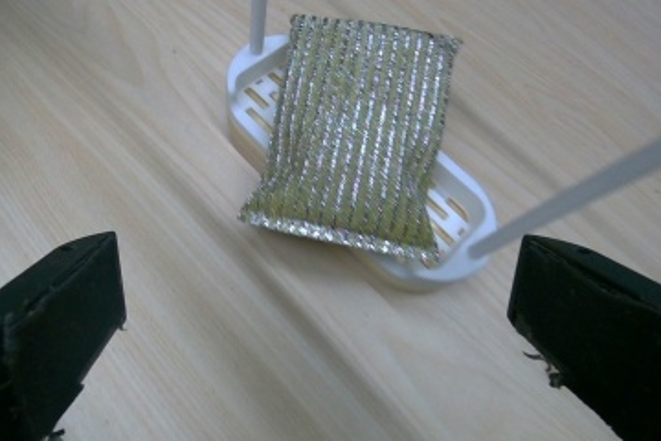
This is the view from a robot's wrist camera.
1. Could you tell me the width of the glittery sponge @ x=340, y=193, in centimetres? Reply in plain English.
8.3 centimeters wide.
